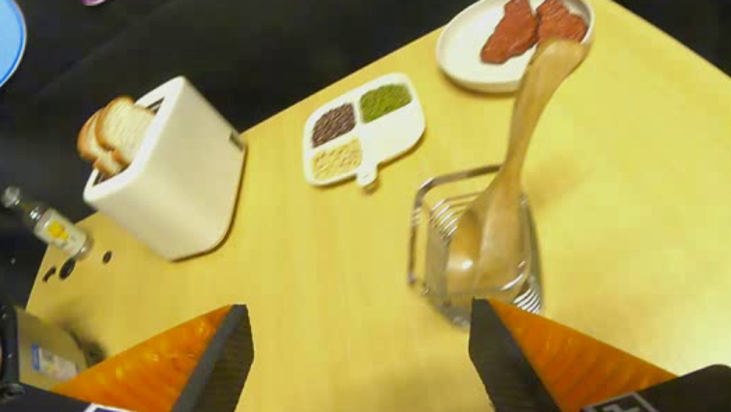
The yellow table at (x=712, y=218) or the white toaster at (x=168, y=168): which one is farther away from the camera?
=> the white toaster
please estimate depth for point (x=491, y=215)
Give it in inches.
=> about 9 inches
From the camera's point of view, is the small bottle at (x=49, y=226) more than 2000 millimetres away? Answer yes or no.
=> no
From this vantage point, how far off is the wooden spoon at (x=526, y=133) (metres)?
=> about 0.22 metres
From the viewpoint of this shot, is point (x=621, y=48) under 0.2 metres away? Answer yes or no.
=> no
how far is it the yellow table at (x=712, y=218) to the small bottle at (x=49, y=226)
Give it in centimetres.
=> about 88 centimetres
